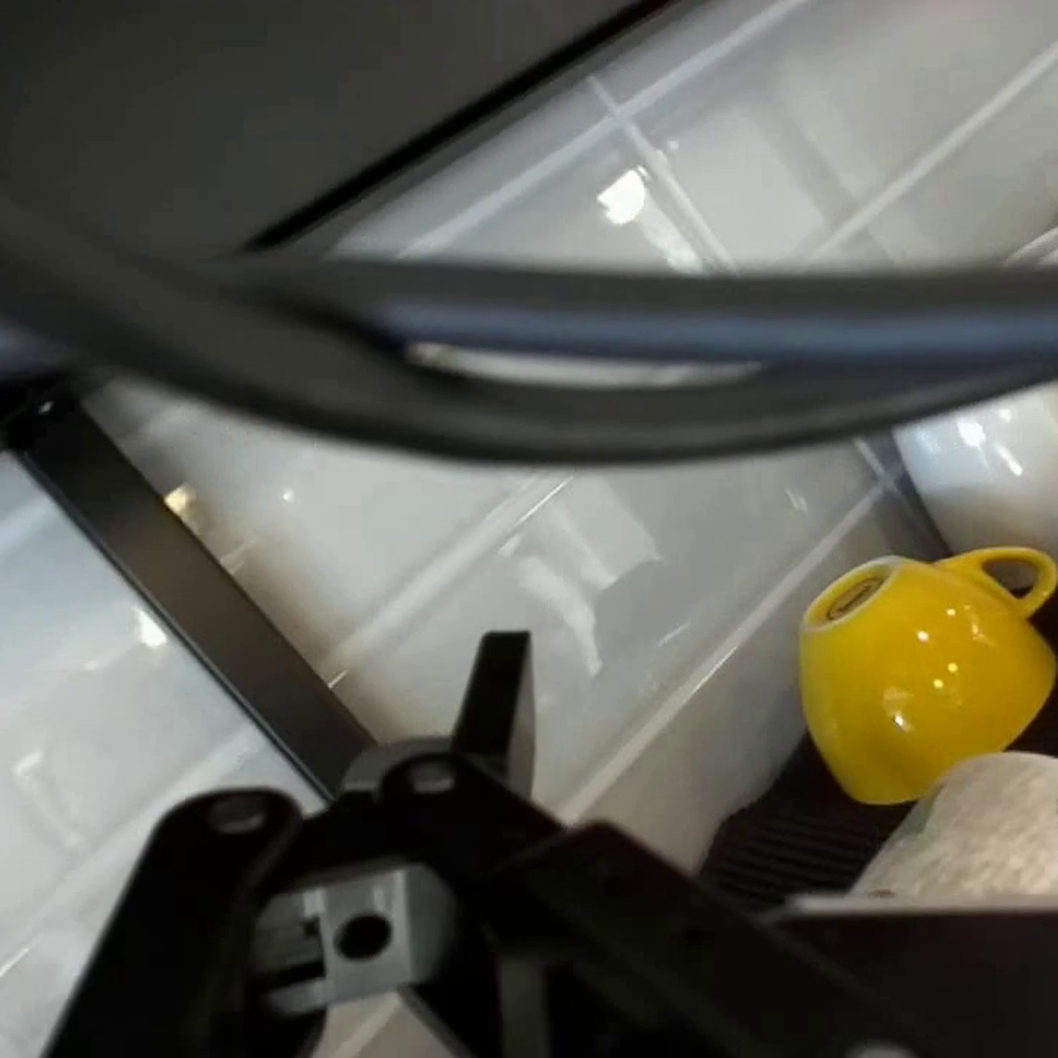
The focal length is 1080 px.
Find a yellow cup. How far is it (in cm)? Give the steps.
Location: (923, 651)
Endpoints: (801, 688), (1055, 665)
Span in the image = sqrt((1055 - 801)^2 + (688 - 665)^2) = 255 px
Real span: about 8.8 cm
Distance = focal length * real span / span in the image = 1080 * 8.8 / 255 = 37.3 cm
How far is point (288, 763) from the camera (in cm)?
37.5
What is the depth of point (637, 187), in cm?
48.2
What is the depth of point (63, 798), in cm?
35.7
